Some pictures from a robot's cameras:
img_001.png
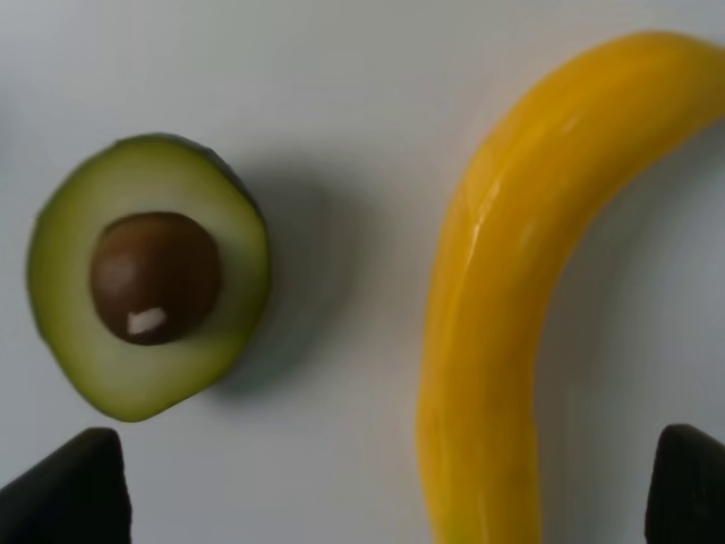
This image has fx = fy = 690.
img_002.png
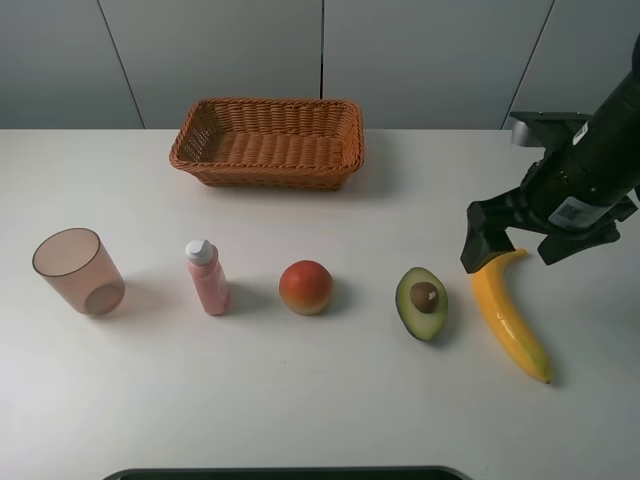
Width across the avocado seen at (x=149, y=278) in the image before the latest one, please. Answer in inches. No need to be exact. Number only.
3

